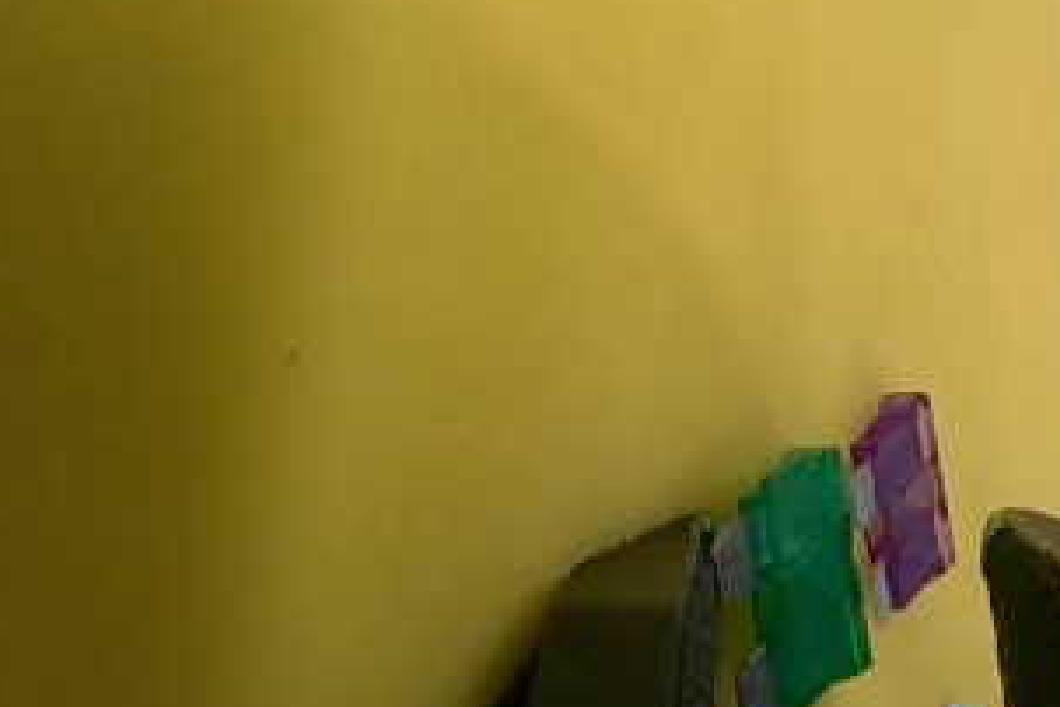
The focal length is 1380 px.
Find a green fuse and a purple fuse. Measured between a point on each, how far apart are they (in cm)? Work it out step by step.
Green fuse: at (785, 558), depth ≈ 10.3 cm
Purple fuse: at (900, 505), depth ≈ 13.9 cm
Difference in the image plane ≈ 1.4 cm
Depth difference = 13.9 - 10.3 = 3.6 cm
Distance = √(difference in the image plane² + depth difference²) = √(1.4² + 3.6²) = 3.9 cm
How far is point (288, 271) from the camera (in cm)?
6.8
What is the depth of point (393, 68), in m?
0.077
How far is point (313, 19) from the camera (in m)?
0.072
